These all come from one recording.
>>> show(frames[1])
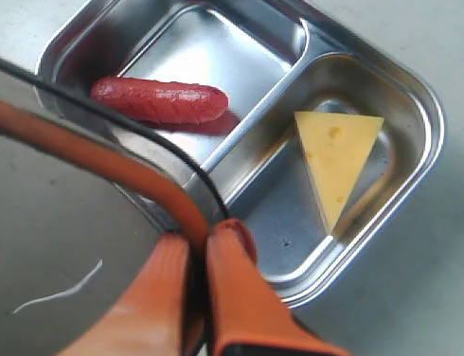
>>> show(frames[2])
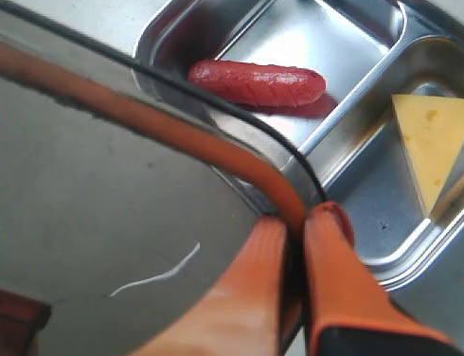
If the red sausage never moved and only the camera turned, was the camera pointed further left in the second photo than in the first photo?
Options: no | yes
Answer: yes
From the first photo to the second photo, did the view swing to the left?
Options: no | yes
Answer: yes
